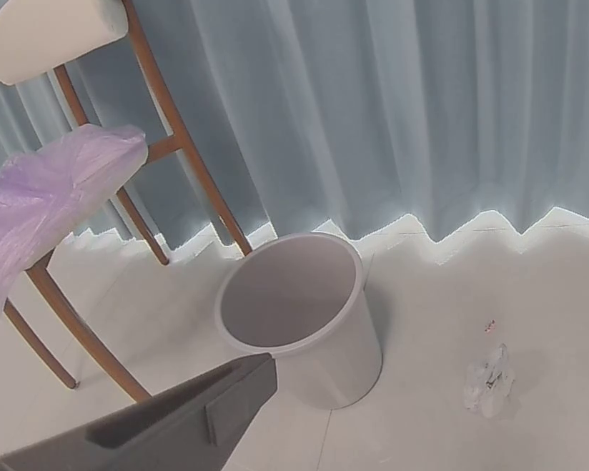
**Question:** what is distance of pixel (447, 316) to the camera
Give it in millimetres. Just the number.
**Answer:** 685

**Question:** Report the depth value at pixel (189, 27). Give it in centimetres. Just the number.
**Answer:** 77.7

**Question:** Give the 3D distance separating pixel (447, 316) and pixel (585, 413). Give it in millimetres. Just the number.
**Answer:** 314

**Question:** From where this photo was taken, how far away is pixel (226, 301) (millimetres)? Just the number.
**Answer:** 604

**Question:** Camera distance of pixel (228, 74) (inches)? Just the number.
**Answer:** 29.4

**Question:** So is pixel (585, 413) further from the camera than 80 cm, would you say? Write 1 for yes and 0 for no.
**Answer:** 0

